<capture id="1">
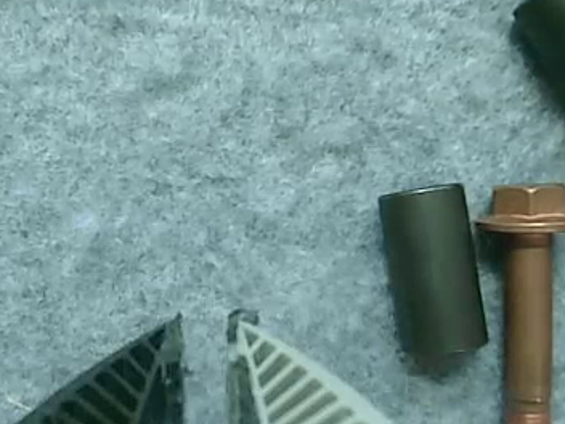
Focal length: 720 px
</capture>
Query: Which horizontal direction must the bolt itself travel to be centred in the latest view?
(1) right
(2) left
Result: (2) left
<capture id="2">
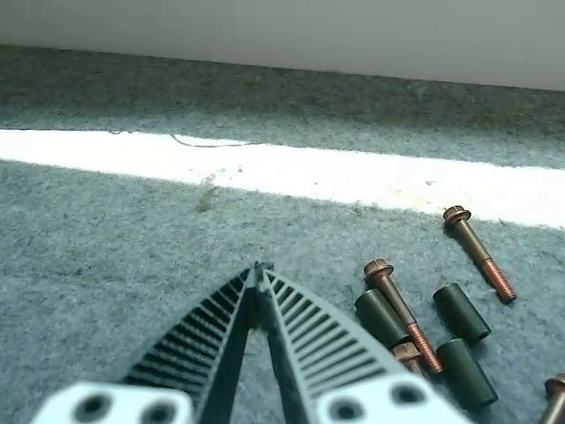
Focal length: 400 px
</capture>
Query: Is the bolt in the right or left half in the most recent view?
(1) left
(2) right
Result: (2) right
